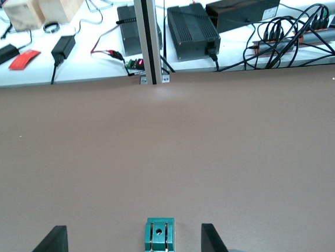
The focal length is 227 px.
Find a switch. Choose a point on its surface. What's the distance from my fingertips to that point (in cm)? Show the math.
Where the fingertips would meet: pixel (135, 229), depth: about 16.4 cm
Switch: pixel (160, 247), depth: about 32.1 cm
Forward = object depth - fingertip depth = 32.1 - 16.4 = 15.7 cm
Right of the fingertips: about 2.5 cm
Down from the fingertips: about 8.5 cm
Distance = sqrt(forward^2 + right^2 + down^2) = sqrt(15.7^2 + 2.5^2 + 8.5^2) = 18.0 cm
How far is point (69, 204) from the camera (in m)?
0.42
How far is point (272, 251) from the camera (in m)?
0.34
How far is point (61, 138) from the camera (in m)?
0.52
